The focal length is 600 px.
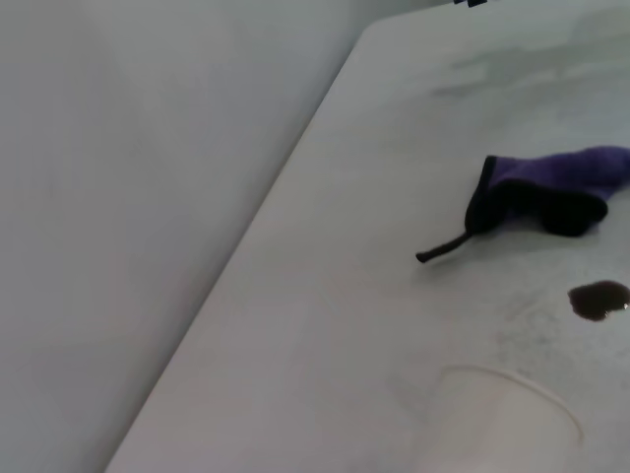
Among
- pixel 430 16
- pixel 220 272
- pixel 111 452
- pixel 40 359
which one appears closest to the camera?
pixel 40 359

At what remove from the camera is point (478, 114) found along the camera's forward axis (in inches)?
23.63

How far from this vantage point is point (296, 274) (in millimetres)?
512

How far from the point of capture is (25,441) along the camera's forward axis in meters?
0.38

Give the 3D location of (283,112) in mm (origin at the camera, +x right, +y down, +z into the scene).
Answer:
(-28, -144, 682)

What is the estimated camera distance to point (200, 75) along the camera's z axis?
0.54 m

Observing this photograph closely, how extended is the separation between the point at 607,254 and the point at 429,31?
47.4 cm

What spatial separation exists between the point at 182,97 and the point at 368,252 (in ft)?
0.69

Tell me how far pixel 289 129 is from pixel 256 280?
9.29 inches

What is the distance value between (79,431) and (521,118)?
1.512 ft

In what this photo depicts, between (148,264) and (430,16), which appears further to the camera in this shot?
(430,16)

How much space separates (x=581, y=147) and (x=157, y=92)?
35.5cm

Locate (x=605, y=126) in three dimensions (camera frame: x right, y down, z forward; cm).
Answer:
(25.4, -9.6, 51.8)

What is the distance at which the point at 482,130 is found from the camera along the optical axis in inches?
22.72

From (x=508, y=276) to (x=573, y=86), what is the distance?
0.26 meters

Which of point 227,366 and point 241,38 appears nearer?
point 227,366

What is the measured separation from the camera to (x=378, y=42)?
0.82m

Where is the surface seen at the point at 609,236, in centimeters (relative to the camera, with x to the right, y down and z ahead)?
(21.1, -0.1, 42.4)

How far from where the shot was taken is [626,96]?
540 mm

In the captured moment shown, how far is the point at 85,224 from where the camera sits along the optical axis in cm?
42.2

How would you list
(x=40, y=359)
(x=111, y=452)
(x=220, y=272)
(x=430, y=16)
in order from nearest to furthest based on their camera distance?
(x=40, y=359) → (x=111, y=452) → (x=220, y=272) → (x=430, y=16)

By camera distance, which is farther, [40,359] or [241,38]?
[241,38]

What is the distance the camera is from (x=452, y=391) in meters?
0.37
